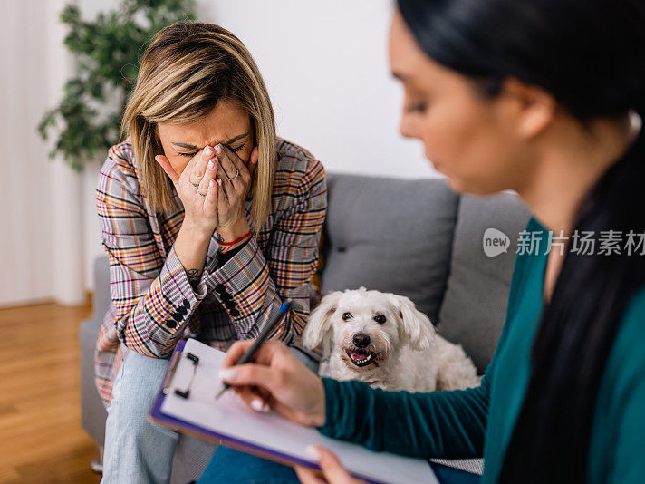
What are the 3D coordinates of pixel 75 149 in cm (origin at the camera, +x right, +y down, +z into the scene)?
(-132, -50, 303)

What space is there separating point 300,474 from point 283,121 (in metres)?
2.08

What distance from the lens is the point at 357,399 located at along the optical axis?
749mm

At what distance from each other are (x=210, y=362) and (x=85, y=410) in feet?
3.89

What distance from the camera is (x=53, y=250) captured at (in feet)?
11.2

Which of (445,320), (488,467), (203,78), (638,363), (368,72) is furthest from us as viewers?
(368,72)

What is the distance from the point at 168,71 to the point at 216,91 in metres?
0.09

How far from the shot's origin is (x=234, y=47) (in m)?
1.10

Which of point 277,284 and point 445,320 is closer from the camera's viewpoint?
point 277,284

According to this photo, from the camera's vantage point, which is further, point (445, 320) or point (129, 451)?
point (445, 320)

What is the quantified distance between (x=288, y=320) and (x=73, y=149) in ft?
7.58

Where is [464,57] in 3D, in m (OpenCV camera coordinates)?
(0.12, -0.16, 0.49)

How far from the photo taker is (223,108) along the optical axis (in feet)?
3.47

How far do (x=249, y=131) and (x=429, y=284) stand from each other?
0.74m

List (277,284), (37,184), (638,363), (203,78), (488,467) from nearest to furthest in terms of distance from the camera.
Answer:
(638,363) → (488,467) → (203,78) → (277,284) → (37,184)

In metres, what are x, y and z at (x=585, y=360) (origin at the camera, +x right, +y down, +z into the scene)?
(0.23, 0.10, 0.50)

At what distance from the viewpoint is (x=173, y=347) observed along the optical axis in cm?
114

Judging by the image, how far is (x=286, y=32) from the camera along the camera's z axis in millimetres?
2504

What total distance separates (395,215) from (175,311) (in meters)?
0.79

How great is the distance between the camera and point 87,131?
303cm

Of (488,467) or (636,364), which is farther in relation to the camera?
(488,467)

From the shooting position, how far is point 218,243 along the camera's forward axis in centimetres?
116

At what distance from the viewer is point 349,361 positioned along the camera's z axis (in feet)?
4.04
